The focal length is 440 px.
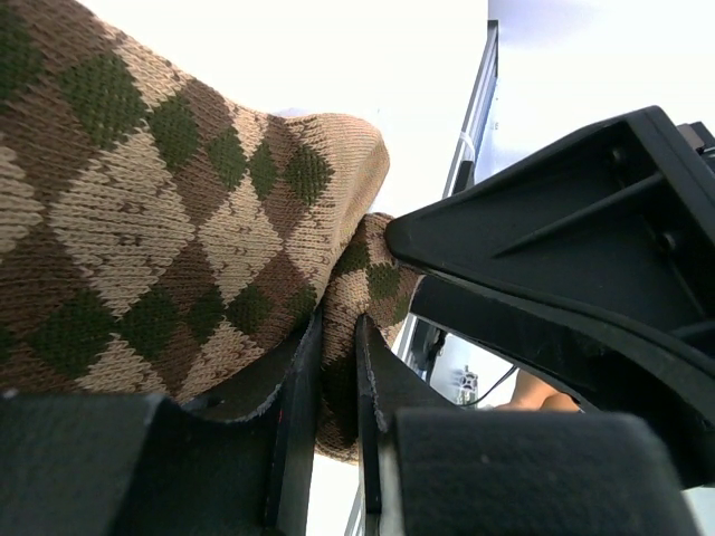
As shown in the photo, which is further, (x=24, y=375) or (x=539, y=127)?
(x=539, y=127)

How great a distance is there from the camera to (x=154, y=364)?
0.291ft

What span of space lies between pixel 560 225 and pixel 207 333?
10.0 centimetres

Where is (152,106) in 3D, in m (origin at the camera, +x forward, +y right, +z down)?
(0.074, -0.035, -0.028)

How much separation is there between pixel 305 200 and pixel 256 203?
0.019 m

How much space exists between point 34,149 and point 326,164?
0.073 m

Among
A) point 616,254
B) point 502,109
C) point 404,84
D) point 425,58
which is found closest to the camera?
point 616,254

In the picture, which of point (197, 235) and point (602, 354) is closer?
point (197, 235)

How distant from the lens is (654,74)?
1.604ft

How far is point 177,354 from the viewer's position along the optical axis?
0.308ft

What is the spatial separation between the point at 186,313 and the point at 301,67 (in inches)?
3.36

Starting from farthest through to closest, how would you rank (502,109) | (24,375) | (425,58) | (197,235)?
1. (502,109)
2. (425,58)
3. (197,235)
4. (24,375)

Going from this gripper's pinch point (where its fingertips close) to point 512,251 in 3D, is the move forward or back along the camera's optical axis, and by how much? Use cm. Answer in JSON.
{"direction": "back", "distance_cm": 1.8}

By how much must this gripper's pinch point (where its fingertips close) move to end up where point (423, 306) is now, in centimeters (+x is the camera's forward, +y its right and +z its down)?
(3.8, 3.5, -0.2)

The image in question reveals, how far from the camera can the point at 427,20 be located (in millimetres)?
250

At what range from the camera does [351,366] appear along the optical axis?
5.27 inches

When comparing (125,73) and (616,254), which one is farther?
(616,254)

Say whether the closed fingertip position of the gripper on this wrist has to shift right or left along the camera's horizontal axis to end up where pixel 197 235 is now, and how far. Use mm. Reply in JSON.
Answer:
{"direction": "left", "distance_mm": 27}

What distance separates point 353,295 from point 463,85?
308 mm

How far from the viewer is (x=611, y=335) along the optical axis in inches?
4.44

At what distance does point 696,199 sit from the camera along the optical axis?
0.356 ft

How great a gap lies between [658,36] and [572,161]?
1.493 ft

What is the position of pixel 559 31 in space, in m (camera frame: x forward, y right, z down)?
(0.480, 0.226, -0.266)

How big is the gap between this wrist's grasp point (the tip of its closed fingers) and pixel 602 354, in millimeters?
103

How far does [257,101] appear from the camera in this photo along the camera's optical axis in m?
0.118

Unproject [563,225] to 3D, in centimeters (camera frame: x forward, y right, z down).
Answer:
(12.5, 6.0, -1.3)

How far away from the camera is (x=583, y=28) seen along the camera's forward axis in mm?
468
